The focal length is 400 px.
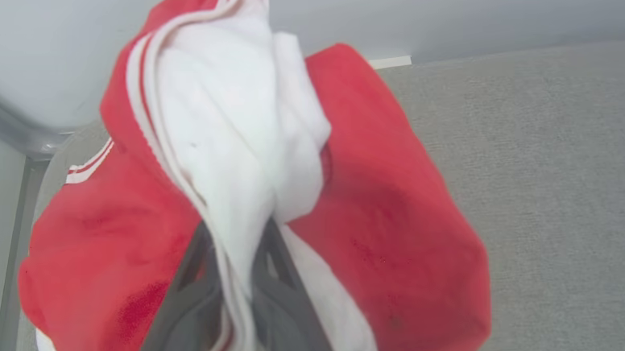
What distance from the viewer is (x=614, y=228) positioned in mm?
319

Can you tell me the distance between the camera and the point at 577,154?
34.9cm

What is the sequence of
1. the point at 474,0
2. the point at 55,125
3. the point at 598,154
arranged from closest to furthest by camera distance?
the point at 598,154 < the point at 474,0 < the point at 55,125

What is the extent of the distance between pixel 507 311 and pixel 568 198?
107 millimetres

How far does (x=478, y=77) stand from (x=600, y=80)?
10.8cm

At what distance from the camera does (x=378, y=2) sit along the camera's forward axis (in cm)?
51.6

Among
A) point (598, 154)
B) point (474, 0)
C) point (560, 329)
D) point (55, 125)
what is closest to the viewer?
point (560, 329)

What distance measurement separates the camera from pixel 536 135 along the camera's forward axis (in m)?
0.357

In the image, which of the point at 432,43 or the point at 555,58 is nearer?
the point at 555,58

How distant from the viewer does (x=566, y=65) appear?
39.8 centimetres

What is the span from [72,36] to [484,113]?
51.3 cm

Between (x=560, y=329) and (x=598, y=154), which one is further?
(x=598, y=154)

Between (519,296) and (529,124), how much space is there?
0.496 ft

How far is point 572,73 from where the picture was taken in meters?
0.393

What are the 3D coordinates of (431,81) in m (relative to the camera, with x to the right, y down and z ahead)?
(0.108, -0.087, 0.389)

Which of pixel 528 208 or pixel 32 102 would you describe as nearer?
pixel 528 208

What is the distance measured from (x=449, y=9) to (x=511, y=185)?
0.997 ft

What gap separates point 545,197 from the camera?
1.079 feet

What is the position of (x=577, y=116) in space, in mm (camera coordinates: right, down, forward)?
(226, -50, 368)

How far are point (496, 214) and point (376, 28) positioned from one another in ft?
1.085

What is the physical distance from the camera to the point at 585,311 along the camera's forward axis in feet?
0.957

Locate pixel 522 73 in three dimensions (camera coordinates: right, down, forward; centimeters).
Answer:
(19.1, -9.3, 39.2)

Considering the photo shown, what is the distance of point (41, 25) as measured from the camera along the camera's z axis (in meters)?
0.478
